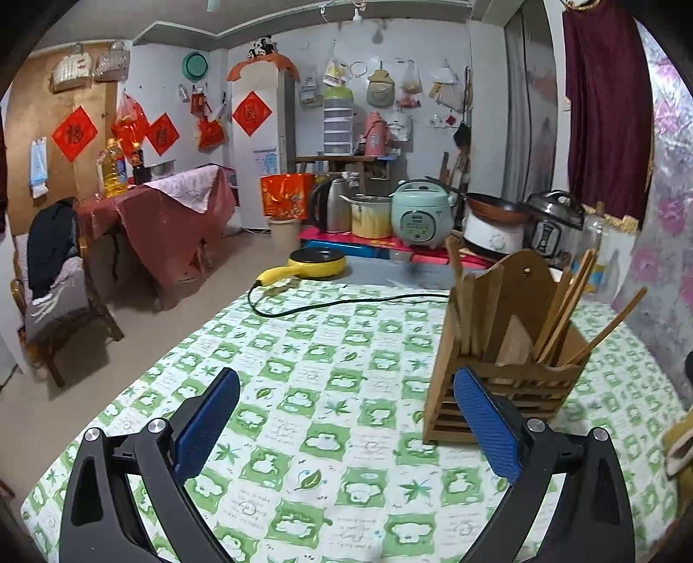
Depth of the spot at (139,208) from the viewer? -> The spot at (139,208) is at a depth of 38.6 inches.
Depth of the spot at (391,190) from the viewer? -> The spot at (391,190) is at a depth of 89.7 inches.
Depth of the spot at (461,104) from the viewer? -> The spot at (461,104) is at a depth of 66.6 inches.
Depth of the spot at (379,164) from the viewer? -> The spot at (379,164) is at a depth of 75.2 inches.
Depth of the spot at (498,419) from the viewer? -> The spot at (498,419) is at a depth of 2.8 inches.
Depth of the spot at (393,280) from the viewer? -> The spot at (393,280) is at a depth of 26.2 inches.
